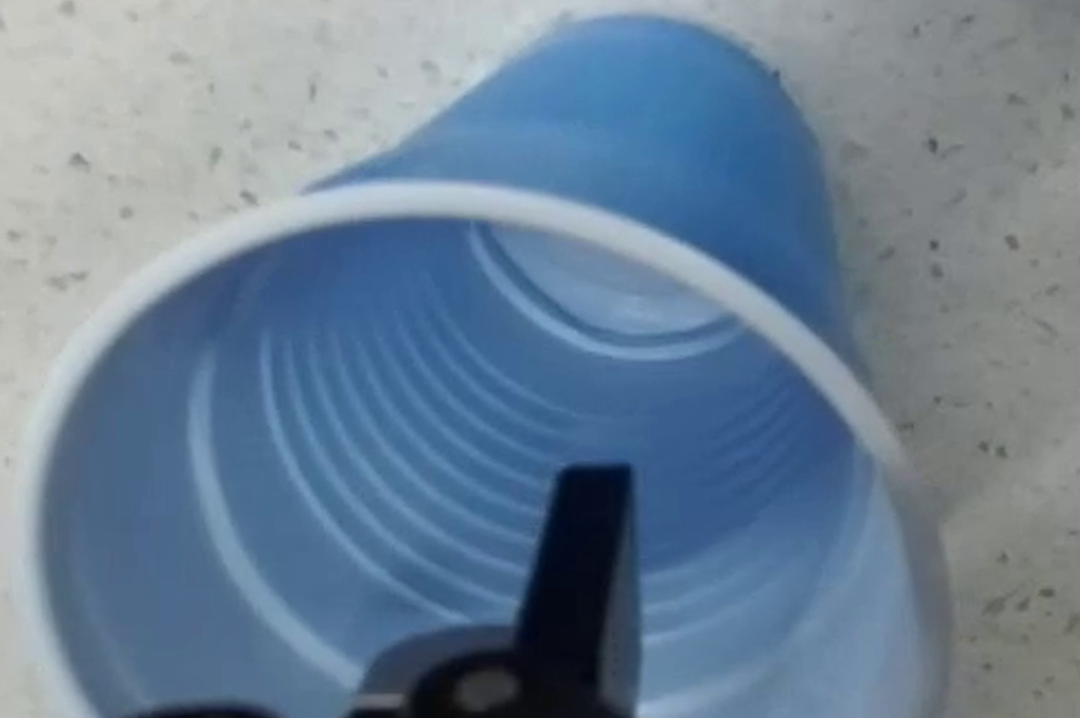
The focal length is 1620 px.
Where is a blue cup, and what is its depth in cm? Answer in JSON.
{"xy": [533, 298], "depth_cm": 26.8}
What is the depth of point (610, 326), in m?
0.272
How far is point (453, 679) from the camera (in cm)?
11.3
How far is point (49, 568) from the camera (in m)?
0.160
